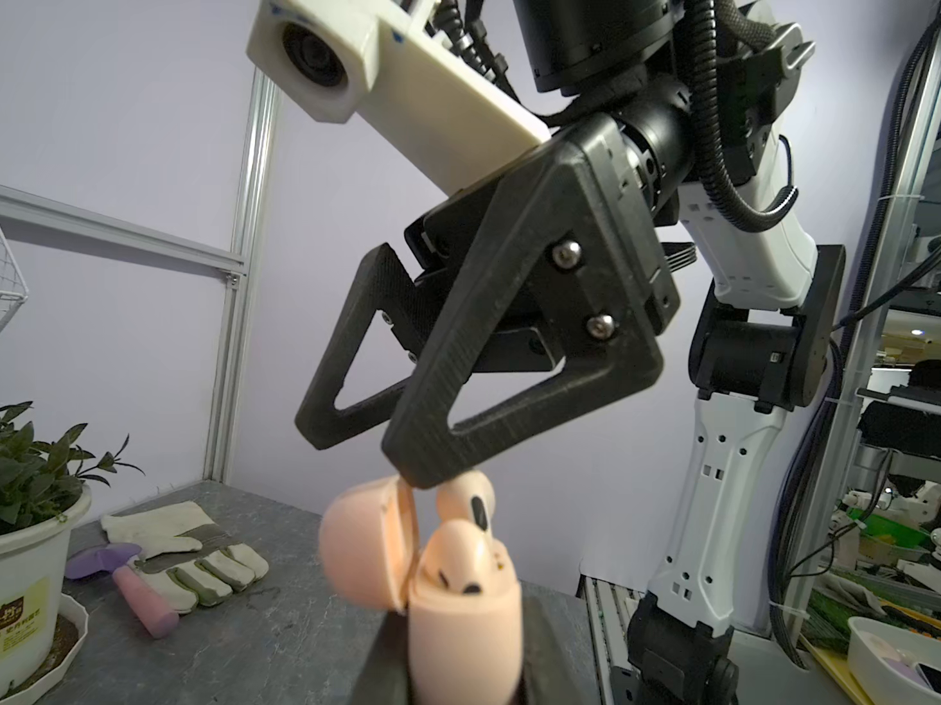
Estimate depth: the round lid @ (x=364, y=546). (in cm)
8.0 cm

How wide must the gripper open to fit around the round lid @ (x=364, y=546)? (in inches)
0.8 in

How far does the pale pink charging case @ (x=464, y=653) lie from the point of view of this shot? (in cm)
6.9 cm

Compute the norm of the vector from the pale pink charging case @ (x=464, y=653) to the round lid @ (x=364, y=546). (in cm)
2.4 cm

